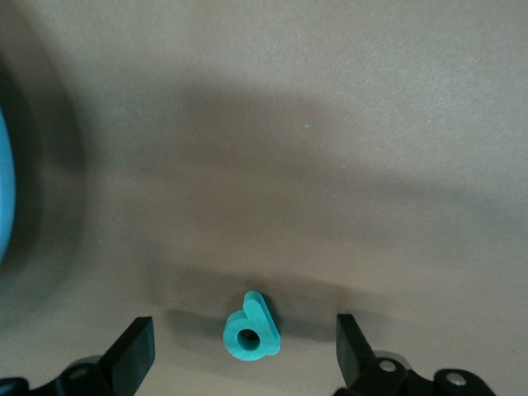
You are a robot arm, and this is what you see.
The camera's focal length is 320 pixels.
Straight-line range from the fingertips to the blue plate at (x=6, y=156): 5in.
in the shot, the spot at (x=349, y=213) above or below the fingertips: Above.
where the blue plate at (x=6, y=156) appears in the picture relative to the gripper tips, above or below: Above.
